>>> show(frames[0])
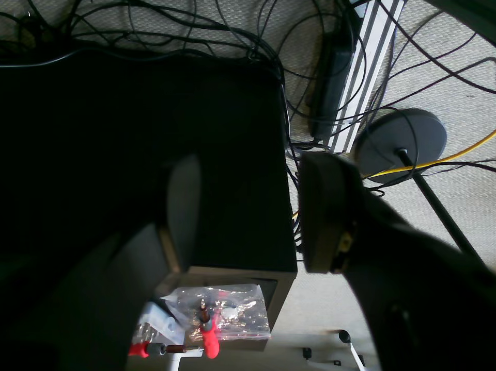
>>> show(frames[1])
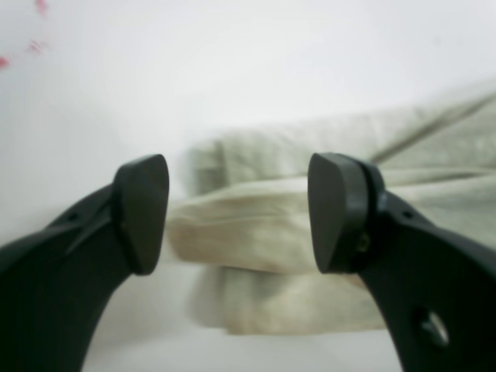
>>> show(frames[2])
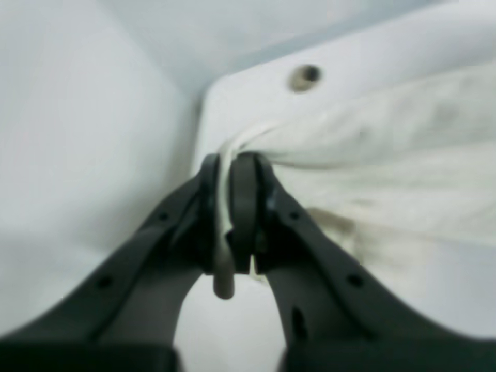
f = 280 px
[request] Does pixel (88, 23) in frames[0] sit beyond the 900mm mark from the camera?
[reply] No.
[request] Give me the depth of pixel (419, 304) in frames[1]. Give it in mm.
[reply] Around 68mm.
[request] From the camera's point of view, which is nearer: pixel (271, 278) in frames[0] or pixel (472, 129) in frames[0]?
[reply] Pixel (271, 278) in frames[0] is the nearer one.
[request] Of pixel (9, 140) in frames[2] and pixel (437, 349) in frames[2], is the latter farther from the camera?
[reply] No.
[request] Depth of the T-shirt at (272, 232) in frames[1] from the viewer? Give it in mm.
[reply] That's 199mm.
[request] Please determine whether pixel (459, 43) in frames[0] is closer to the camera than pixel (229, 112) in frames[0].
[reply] No.
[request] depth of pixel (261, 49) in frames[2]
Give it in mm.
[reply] 534mm.
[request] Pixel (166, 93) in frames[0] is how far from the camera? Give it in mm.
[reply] 451mm from the camera.
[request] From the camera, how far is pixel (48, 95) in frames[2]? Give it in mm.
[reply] The camera is 366mm from pixel (48, 95) in frames[2].
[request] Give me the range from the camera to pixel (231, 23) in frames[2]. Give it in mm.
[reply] 477mm or so.
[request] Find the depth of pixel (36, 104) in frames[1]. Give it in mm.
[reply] It's 254mm away.
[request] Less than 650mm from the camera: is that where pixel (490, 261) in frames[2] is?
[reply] Yes.
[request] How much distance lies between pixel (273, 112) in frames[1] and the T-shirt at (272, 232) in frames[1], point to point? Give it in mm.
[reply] I'd say 86mm.
